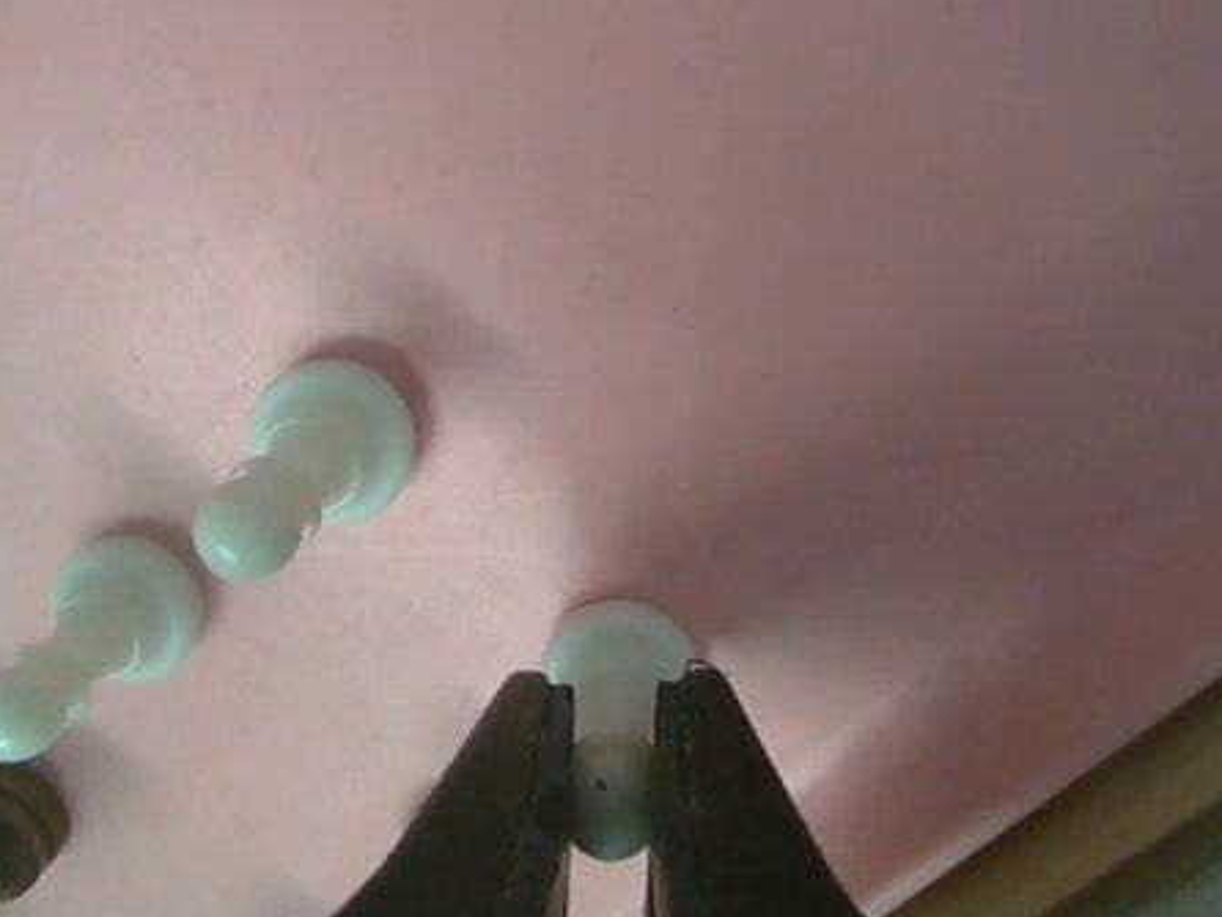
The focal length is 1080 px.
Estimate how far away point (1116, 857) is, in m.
0.086
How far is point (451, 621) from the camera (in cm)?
10.9
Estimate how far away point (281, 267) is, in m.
0.099
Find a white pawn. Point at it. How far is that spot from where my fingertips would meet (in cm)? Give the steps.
Where the fingertips would meet: at (620, 731), depth ≈ 9.5 cm
White pawn: at (127, 605), depth ≈ 10.7 cm
Forward = object depth - fingertip depth = 10.7 - 9.5 = 1.2 cm
Right of the fingertips ≈ -4.9 cm
Down from the fingertips ≈ -0.8 cm
Distance = √(forward² + right² + down²) = √(1.2² + (-4.9)² + (-0.8)²) = 5.1 cm
